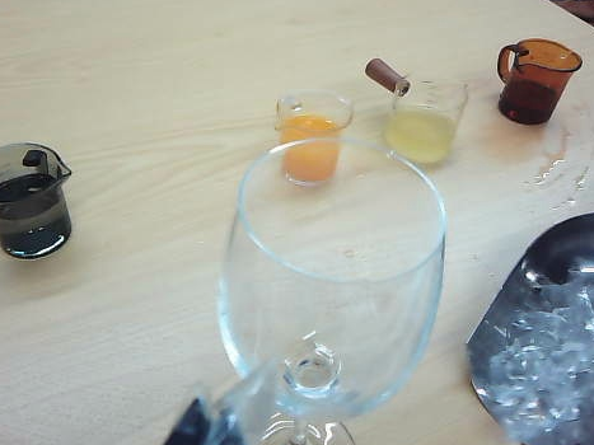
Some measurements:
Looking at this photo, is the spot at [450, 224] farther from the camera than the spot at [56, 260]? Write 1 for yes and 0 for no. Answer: 1
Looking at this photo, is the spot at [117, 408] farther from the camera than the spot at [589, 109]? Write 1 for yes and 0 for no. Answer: 0
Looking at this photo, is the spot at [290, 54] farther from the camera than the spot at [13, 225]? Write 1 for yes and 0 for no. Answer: 1
